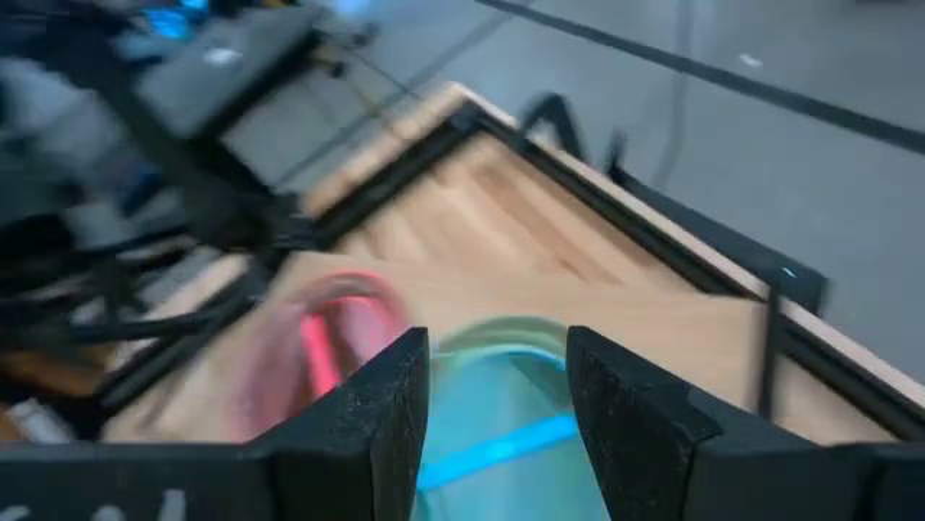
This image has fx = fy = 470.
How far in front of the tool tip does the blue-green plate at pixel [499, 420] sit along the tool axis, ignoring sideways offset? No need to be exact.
13 cm
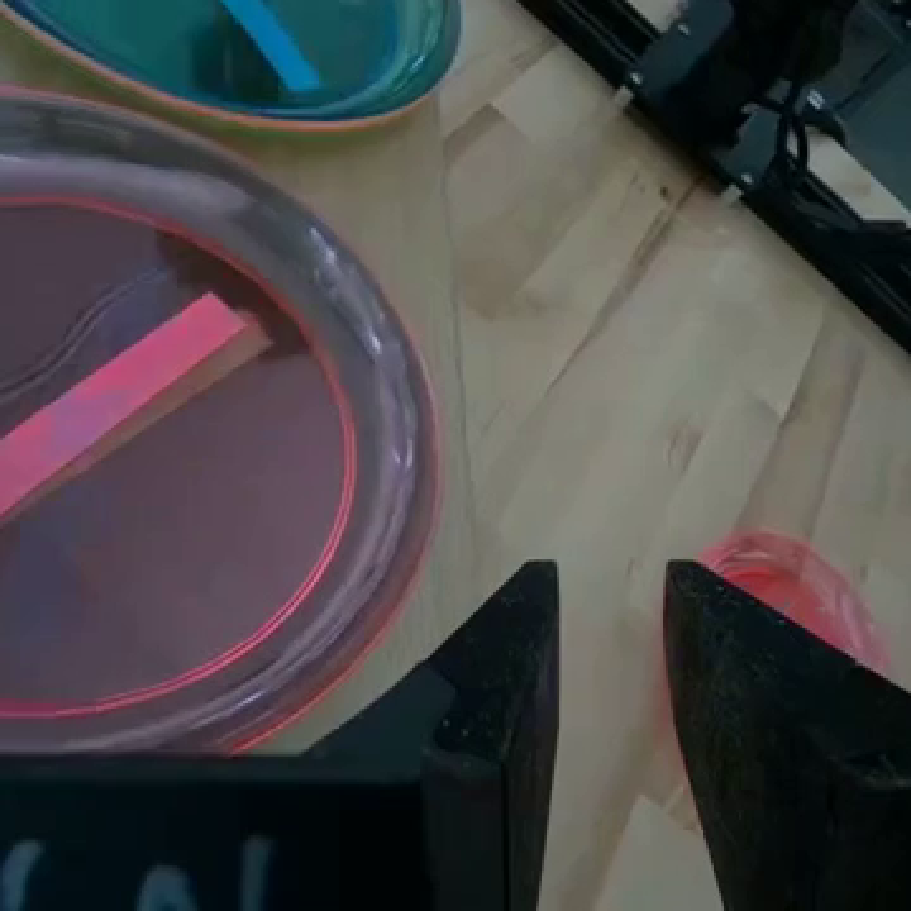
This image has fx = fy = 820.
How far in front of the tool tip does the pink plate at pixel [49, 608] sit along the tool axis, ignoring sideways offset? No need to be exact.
4 cm
